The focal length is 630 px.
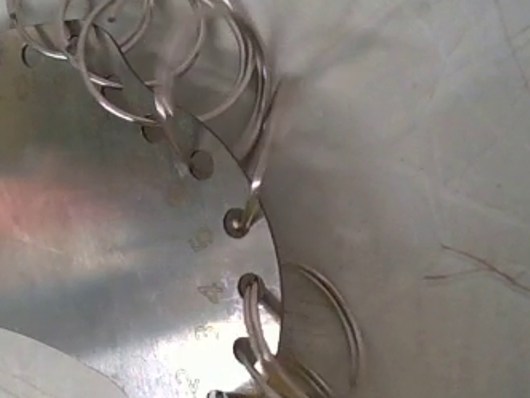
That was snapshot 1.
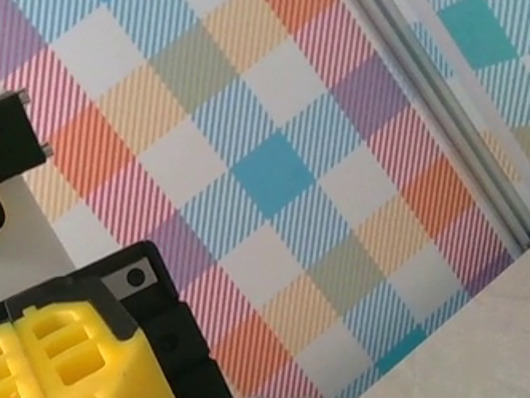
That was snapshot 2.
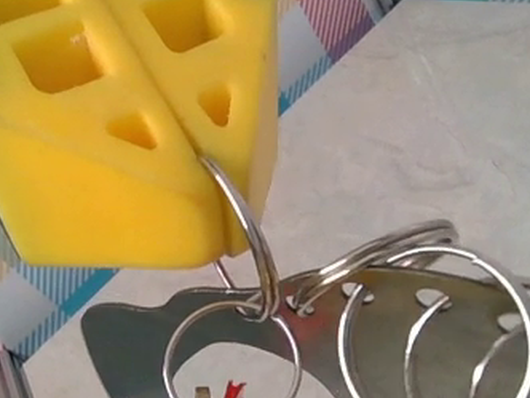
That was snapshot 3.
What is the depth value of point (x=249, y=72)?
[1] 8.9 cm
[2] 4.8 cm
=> 1
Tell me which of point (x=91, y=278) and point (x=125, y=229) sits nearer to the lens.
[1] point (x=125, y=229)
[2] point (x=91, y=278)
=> 1
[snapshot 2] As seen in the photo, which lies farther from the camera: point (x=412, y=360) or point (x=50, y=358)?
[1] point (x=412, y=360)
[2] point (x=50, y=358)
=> 1
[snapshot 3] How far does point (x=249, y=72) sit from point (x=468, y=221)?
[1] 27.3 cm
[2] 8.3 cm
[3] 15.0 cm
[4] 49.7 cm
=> 4
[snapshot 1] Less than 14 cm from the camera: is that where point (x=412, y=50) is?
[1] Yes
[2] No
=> 1
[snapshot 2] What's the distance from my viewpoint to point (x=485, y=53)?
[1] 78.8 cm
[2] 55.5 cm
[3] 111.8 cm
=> 1
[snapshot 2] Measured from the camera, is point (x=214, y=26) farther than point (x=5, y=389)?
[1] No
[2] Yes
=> 2
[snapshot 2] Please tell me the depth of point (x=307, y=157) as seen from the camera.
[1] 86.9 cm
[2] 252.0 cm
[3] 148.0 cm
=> 1
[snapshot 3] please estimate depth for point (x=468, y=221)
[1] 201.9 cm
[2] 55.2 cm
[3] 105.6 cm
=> 2
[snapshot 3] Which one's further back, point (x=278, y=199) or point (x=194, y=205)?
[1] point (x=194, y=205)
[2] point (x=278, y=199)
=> 2
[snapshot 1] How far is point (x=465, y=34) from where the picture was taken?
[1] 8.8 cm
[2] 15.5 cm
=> 1
